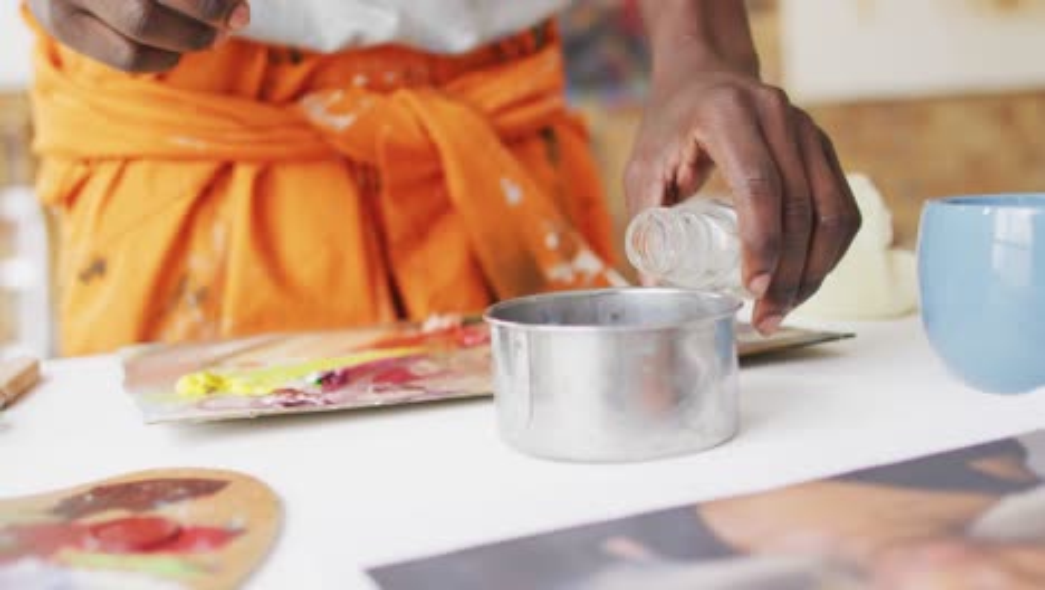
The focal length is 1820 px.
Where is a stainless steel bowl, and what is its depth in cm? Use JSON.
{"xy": [615, 372], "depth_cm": 80.4}
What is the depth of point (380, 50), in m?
1.215
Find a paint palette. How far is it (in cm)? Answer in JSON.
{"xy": [338, 372], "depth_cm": 97.2}
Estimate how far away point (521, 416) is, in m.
0.834
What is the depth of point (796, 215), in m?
0.916
